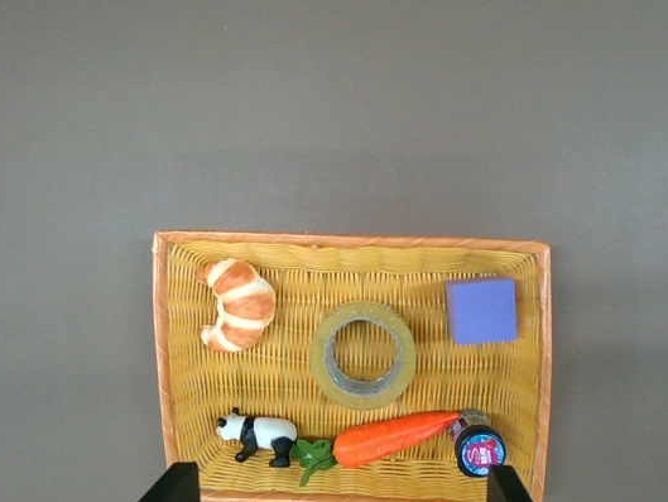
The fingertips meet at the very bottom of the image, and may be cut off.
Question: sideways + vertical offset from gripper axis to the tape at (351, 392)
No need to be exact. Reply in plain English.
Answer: Aligning the claw with the tape at (351, 392) in the gripper frame takes 1 centimetre to the left and 6 centimetres down.

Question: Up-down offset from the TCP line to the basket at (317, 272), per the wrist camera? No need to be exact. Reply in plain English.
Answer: 7 centimetres up.

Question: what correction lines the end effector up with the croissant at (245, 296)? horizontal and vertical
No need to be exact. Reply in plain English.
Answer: I'd say 12 centimetres to the left and 5 centimetres up.

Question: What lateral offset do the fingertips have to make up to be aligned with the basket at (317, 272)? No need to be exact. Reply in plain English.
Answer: For the basket at (317, 272): 5 centimetres to the left.

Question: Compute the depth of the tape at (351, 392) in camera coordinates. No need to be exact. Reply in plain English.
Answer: 53 centimetres from the camera.

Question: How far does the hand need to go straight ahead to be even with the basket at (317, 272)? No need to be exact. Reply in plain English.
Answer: Close to 39 centimetres.

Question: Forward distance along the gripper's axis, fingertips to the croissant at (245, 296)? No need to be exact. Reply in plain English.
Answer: Approx. 34 centimetres.

